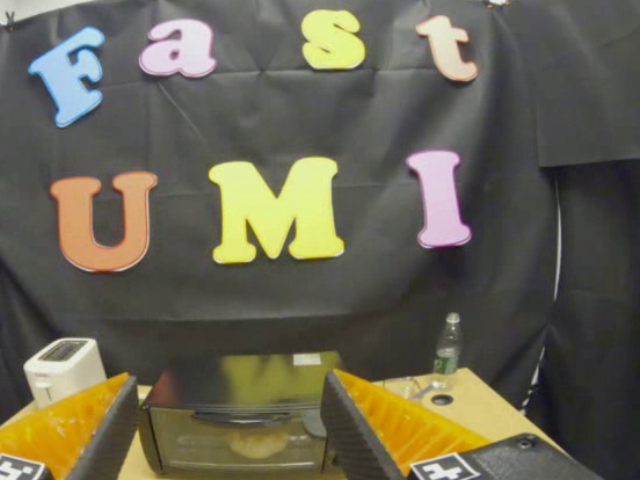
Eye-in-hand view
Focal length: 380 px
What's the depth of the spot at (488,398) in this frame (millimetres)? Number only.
759
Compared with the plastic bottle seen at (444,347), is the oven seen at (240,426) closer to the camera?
yes
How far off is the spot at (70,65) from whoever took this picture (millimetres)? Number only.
799
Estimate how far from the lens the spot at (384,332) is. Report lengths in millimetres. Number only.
1044
